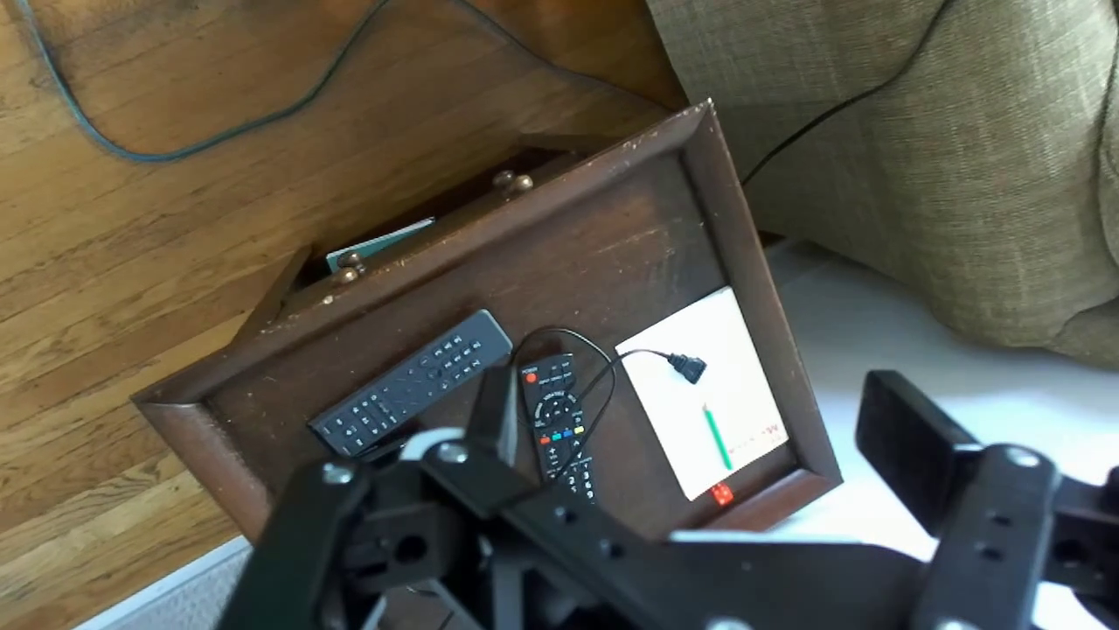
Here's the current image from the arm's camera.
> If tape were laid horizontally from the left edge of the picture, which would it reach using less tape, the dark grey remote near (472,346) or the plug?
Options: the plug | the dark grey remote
the dark grey remote
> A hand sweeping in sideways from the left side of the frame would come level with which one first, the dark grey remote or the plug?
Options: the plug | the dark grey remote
the dark grey remote
